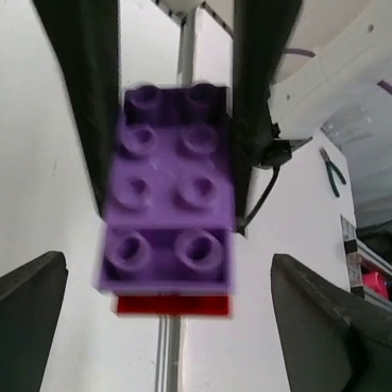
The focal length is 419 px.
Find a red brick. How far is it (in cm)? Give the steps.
Position in the image: (173, 305)
Edge pixels: (116, 306), (228, 306)
Span in pixels = 228 - 116 = 112 px
Real span ~ 3.0 cm
Distance from the camera = focal length * real span / span in pixels = 419 * 3.0 / 112 = 11.2 cm
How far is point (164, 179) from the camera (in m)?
0.108
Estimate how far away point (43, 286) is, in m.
0.128
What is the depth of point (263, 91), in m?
0.096
